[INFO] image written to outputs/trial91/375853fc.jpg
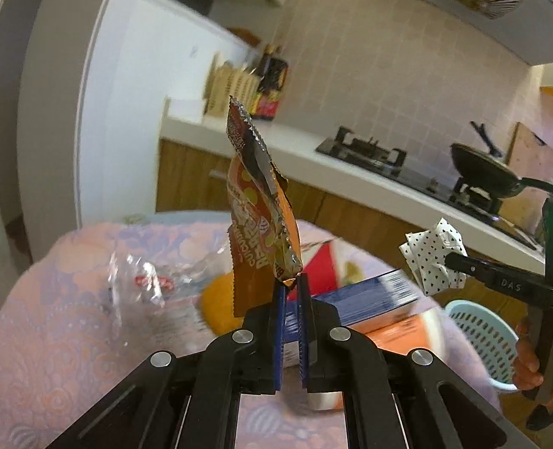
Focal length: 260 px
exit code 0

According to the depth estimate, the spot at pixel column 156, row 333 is 20.4 centimeters from the camera.
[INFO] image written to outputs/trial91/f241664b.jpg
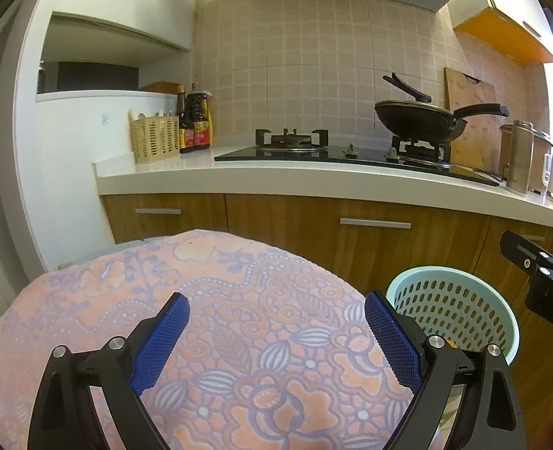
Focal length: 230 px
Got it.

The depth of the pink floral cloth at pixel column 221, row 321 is 22.1 centimeters.
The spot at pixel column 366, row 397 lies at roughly 13.8 centimeters from the camera.
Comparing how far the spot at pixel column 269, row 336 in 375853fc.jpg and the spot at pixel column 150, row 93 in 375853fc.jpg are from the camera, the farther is the spot at pixel column 150, row 93 in 375853fc.jpg.
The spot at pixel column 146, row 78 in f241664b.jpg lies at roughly 88.2 centimeters from the camera.
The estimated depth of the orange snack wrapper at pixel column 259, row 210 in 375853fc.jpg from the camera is 11.4 centimeters.
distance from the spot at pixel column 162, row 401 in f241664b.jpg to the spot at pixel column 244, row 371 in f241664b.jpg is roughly 7.8 centimeters
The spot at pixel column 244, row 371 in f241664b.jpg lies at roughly 16.9 centimeters from the camera.
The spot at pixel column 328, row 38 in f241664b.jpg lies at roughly 71.5 centimeters from the camera.
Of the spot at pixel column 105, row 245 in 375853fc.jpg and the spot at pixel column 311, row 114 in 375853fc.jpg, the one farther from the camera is the spot at pixel column 311, row 114 in 375853fc.jpg.
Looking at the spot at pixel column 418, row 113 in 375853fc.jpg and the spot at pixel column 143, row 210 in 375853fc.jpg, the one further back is the spot at pixel column 418, row 113 in 375853fc.jpg.
